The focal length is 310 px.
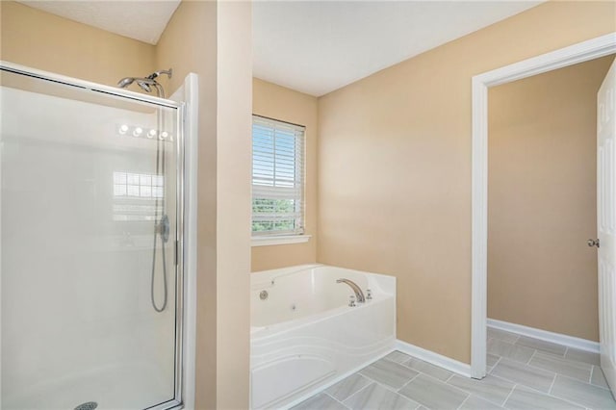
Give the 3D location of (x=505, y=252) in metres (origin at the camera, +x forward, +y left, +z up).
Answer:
(3.04, -1.93, -0.46)

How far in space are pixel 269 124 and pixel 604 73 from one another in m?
2.90

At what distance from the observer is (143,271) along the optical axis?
1839mm

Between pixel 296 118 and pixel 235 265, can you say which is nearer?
pixel 235 265

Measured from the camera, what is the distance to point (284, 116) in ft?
10.6

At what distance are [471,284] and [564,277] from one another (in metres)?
1.17

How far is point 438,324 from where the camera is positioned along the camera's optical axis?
2.39 meters

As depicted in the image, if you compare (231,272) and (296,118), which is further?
(296,118)

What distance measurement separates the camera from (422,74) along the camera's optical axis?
2541mm

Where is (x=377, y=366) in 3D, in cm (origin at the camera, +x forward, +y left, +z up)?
(234, -52, -121)

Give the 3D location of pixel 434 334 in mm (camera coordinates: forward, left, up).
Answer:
(2408, -977, -999)

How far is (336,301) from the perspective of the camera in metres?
3.00

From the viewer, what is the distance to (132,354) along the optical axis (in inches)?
71.0

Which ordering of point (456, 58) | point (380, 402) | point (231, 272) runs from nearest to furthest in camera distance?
1. point (231, 272)
2. point (380, 402)
3. point (456, 58)

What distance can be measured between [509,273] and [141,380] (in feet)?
10.4

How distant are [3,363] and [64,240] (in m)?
0.68

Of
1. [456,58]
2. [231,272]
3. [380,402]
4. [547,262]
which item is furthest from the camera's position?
[547,262]

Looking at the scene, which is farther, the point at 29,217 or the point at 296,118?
the point at 296,118

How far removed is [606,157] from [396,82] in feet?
5.11

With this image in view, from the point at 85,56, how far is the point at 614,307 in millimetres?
3779

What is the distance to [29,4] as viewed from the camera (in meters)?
1.99

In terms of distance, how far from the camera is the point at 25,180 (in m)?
1.65

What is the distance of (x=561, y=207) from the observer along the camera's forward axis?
2.71 meters
